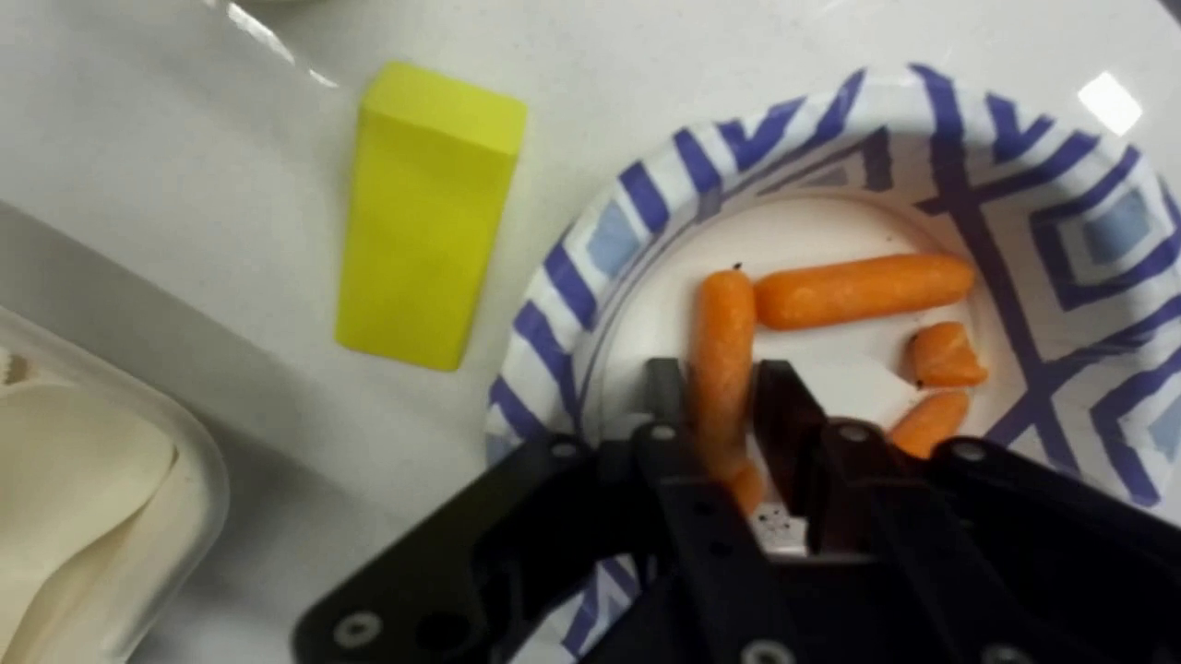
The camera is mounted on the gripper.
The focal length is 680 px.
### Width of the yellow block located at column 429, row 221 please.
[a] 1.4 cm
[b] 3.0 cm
[b] 3.0 cm

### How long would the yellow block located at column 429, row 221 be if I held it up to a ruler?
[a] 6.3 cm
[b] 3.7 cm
[a] 6.3 cm

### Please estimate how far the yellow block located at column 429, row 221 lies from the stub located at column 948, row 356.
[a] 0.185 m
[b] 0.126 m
[b] 0.126 m

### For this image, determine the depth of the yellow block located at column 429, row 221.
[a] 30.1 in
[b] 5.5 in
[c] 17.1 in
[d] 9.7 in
[b] 5.5 in

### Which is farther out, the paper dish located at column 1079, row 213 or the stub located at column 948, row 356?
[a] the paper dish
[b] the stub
[b] the stub

